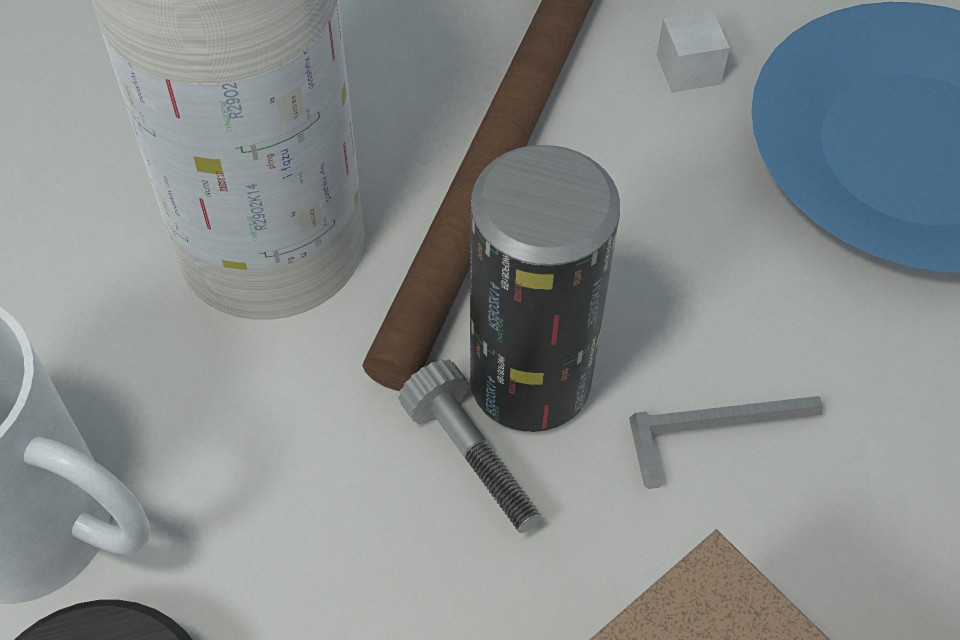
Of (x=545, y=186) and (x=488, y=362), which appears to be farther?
(x=488, y=362)

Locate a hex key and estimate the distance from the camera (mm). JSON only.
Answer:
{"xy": [704, 420], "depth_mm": 552}

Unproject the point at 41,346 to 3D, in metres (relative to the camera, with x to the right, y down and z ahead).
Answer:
(-0.195, 0.012, 0.577)

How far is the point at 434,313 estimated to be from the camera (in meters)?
0.562

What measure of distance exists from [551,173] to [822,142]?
231 mm

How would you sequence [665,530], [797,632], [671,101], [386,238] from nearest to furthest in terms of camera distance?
1. [797,632]
2. [665,530]
3. [386,238]
4. [671,101]

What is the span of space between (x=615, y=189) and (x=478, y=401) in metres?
0.133

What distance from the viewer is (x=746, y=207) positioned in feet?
2.041

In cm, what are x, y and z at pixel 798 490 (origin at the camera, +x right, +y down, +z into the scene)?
(13.4, 7.1, 54.3)

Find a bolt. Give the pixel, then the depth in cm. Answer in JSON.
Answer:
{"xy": [443, 405], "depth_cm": 54.0}

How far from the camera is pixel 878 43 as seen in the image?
665 millimetres

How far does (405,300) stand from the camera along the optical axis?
22.15 inches

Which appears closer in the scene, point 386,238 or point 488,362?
point 488,362

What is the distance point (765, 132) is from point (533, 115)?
0.368 feet

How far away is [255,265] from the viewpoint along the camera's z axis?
1.801 feet

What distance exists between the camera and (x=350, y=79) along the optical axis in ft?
2.178

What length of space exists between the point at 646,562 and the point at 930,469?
130 mm

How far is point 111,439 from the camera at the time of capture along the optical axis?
0.553 metres

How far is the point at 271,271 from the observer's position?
0.554 metres
